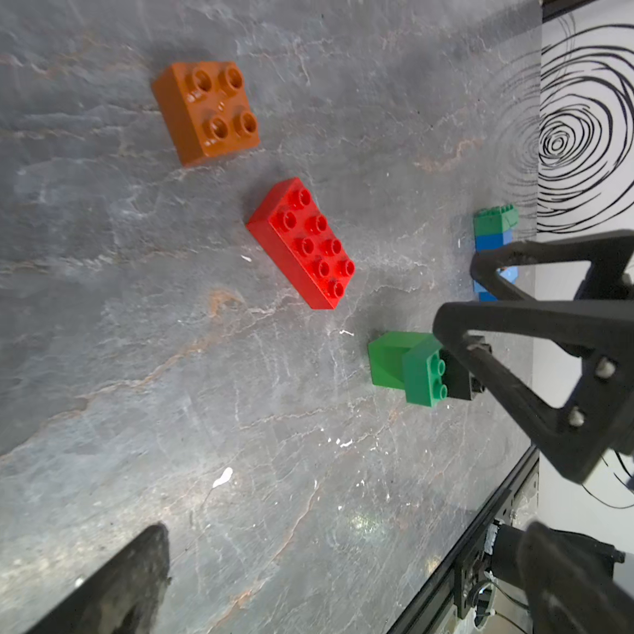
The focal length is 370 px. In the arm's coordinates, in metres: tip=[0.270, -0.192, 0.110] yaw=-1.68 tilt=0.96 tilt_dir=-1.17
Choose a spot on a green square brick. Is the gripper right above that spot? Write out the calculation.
Green square brick: pixel (423, 365)
Spot straight below the gripper: (158, 446)
Gap right in the image ≈ 0.139 m
Gap up in the image ≈ 0.022 m
Image right, in the arm's axes = (cos(yaw), sin(yaw)) = (cos(-1.68), sin(-1.68)) = (-0.109, -0.994)
Image up, in the arm's axes = (-sin(yaw), cos(yaw)) = (0.994, -0.109)
Move = gap right × image right + gap up × image up = 0.139 × (-0.109, -0.994) + 0.022 × (0.994, -0.109) = (0.007, -0.141) m
Target = tip + move = (0.270, -0.192) + (0.007, -0.141) = (0.277, -0.333) m
Distance to move = √(0.007² + (-0.141)²) = 0.141 m
Lined up (within 0.02 m)? 0.141 ≥ 0.02, so no
